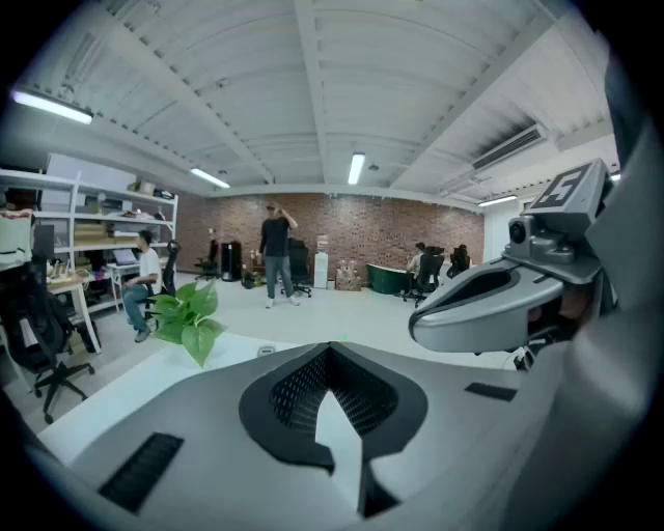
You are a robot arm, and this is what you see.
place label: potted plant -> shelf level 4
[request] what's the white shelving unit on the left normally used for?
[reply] It's used for storing things off the floor.
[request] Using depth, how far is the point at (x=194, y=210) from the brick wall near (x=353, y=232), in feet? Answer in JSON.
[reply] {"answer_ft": 15.8}
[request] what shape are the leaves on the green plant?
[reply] Broad with pointed tips
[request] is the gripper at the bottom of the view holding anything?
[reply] Nothing, its jaws are empty
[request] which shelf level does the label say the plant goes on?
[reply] The label says shelf level 4.
